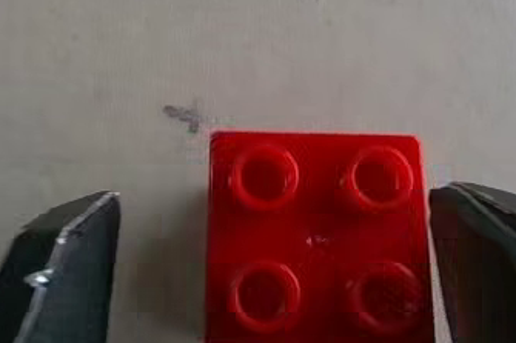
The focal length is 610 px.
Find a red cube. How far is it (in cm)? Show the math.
Pixel: (316, 242)
Edges: (207, 242), (427, 245)
Size in the image = √((427 − 207)² + (245 − 242)²) = 220 px
Physical size ≈ 3.5 cm
Depth = focal length × physical size / size in the image = 610 × 3.5 / 220 = 9.7 cm
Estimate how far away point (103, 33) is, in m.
0.128
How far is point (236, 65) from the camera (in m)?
0.127
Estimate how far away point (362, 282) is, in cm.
9.2
